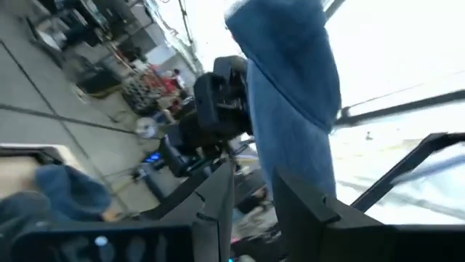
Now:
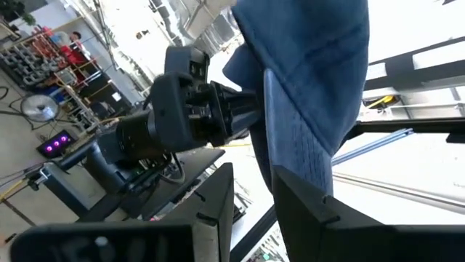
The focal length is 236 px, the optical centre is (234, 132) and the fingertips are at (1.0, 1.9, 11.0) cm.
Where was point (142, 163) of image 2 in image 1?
[198, 151]
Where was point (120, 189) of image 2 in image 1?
[180, 170]
